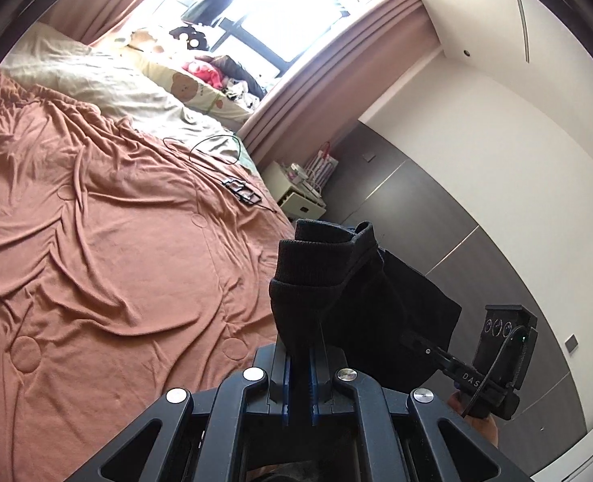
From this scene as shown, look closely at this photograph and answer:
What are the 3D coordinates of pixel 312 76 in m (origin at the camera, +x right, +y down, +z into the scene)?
(0.103, -1.130, 1.443)

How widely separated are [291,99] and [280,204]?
74.9 cm

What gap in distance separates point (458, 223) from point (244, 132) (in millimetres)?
1538

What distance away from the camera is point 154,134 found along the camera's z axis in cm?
76.8

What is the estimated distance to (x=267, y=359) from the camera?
0.092 meters

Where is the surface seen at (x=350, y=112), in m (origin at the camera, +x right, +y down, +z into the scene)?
(0.432, -1.048, 1.810)

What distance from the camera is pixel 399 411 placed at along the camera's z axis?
0.201ft

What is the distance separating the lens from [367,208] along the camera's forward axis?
1.760 metres

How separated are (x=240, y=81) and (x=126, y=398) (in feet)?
6.331

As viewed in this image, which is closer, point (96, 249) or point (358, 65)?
point (96, 249)

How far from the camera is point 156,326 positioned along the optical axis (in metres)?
0.345

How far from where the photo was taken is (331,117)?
5.823ft

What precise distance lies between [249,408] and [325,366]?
0.033 meters

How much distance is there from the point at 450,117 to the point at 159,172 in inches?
76.91

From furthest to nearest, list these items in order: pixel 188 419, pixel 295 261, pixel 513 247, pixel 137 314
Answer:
1. pixel 513 247
2. pixel 137 314
3. pixel 295 261
4. pixel 188 419

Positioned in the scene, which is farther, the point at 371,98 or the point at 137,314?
the point at 371,98

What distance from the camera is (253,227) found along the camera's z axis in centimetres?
80.4

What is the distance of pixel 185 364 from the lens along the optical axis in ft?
1.102

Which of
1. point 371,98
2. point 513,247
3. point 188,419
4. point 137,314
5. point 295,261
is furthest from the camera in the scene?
point 371,98

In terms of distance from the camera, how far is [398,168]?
5.513ft

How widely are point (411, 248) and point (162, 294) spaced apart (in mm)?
1478

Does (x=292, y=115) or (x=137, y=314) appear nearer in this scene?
(x=137, y=314)

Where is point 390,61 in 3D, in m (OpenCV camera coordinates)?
(0.749, -1.468, 1.531)
